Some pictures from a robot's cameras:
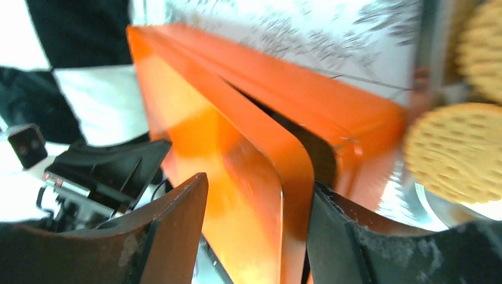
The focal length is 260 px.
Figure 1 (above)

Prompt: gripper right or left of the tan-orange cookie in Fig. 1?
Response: Left

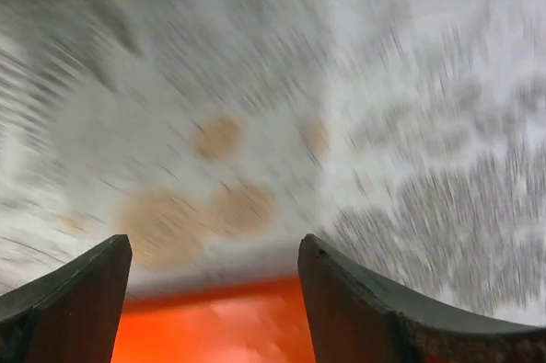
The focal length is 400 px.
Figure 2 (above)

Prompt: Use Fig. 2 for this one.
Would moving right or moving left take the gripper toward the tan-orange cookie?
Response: Left

